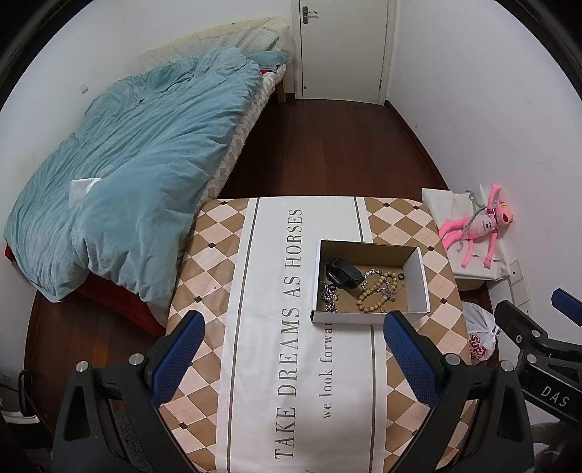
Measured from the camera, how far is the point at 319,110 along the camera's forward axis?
1741 millimetres

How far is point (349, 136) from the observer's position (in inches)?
57.72

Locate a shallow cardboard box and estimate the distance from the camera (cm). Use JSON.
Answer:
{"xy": [418, 280], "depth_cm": 32.3}

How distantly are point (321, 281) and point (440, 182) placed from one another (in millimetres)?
1219

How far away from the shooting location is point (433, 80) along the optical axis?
91.9 cm

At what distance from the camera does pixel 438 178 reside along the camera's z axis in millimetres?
1134

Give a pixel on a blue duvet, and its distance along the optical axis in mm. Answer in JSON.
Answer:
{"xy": [138, 159], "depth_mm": 382}

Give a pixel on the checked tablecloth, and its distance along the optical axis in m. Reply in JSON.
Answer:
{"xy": [226, 233], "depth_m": 0.458}

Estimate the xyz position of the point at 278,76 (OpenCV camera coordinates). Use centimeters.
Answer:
(-10.1, -123.6, 126.5)

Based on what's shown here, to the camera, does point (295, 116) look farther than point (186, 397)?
Yes

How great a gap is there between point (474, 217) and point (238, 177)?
48.34 inches

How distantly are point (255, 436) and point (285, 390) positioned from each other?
0.096 m

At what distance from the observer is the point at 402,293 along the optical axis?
368mm

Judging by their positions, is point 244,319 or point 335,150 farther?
point 335,150

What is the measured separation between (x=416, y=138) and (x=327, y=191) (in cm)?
95.2

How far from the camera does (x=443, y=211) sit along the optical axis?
77.8cm

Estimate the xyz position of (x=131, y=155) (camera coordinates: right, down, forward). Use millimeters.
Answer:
(-514, -293, 528)

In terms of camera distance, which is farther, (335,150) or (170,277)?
(335,150)

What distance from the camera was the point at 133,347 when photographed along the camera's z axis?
2.318 ft

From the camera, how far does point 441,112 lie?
3.129ft
